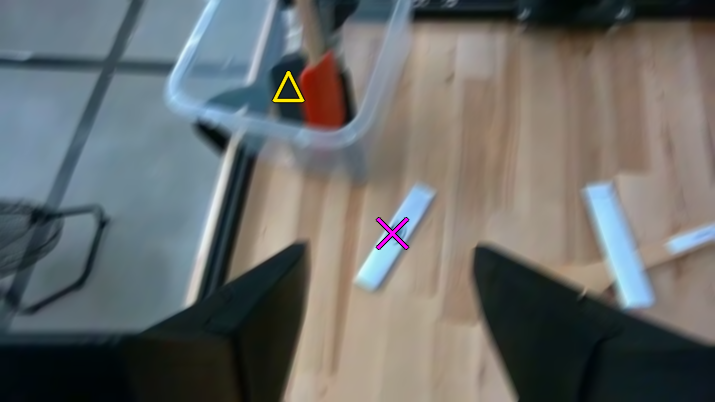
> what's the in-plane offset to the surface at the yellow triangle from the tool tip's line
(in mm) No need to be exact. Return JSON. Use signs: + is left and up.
{"left_mm": 83, "up_mm": 43}
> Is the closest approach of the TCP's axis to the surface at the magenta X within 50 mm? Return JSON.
{"estimate": false}
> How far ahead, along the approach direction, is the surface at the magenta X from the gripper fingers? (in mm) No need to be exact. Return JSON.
{"estimate_mm": 258}
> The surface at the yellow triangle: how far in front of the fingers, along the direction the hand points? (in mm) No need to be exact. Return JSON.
{"estimate_mm": 286}
